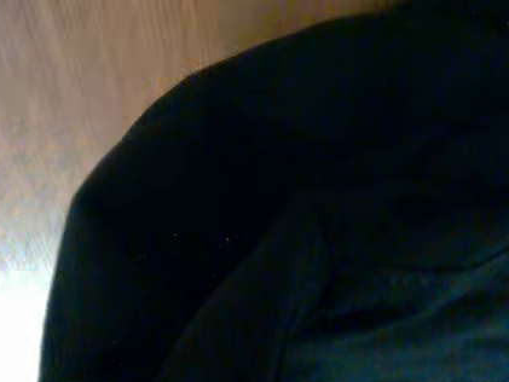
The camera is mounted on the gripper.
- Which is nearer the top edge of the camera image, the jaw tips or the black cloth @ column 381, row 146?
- The black cloth @ column 381, row 146 is closer to the top edge than the jaw tips.
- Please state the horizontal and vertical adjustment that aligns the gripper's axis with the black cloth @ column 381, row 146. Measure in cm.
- Shift 5.9 centimeters to the right and 3.3 centimeters up.
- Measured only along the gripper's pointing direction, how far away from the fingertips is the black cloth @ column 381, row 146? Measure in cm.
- The black cloth @ column 381, row 146: 6.9 centimeters.
